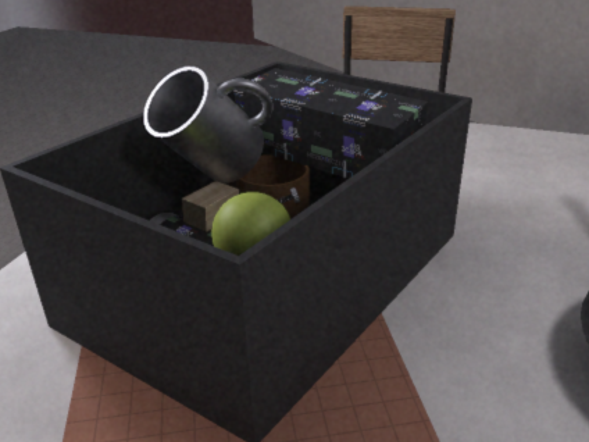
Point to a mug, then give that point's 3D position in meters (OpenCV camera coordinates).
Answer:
(213, 125), at (-0.076, -0.088, 0.572)

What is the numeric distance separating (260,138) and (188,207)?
103 millimetres

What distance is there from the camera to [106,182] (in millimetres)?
600

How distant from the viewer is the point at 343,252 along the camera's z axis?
0.494 meters

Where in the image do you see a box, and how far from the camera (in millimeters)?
[331, 121], 610 millimeters

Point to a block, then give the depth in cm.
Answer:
(206, 205), 59.8 cm

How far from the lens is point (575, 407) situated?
1.606 ft

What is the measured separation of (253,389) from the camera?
1.430 ft

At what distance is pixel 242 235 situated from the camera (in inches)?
19.75

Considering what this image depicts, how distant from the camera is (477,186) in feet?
2.762

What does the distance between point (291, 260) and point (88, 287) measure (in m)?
0.192

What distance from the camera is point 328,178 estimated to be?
31.43 inches

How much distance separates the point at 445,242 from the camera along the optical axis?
2.324ft

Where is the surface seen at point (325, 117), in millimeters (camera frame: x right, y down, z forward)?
(31, -103, 612)

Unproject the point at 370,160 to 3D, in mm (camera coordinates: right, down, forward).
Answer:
(75, -60, 604)
